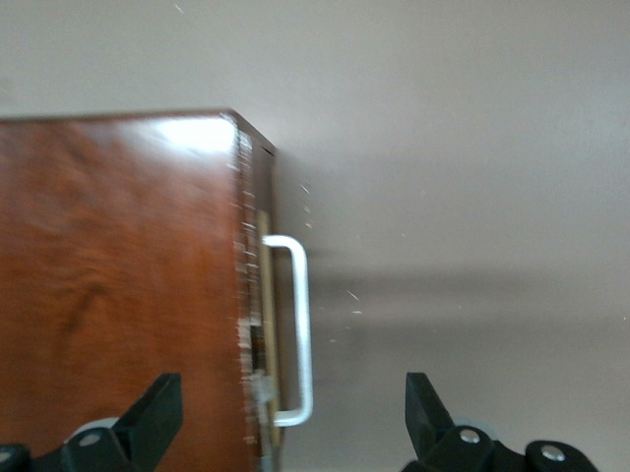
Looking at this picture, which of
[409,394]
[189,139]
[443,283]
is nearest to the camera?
[409,394]

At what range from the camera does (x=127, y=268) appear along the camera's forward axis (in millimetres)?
258

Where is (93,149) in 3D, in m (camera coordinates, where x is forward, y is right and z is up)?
(0.249, -0.148, 0.059)

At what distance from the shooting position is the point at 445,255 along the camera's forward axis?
468 millimetres

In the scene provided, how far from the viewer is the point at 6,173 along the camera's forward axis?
250 mm

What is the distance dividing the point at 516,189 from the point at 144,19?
1.573 feet

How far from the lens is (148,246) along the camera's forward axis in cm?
25.6

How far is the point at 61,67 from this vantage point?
442 millimetres

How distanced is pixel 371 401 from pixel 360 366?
0.168ft

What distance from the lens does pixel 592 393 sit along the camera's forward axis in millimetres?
490

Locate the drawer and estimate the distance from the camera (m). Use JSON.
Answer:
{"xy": [263, 324], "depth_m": 0.306}

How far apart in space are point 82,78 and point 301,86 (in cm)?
25.8

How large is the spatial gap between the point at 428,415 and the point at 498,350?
42.6 centimetres

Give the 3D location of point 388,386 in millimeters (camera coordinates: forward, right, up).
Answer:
(491, 91, -190)

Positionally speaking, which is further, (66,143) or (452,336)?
(452,336)

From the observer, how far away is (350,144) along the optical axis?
451 millimetres

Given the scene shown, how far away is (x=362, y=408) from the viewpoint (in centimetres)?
49.6

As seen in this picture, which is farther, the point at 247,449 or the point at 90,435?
the point at 247,449
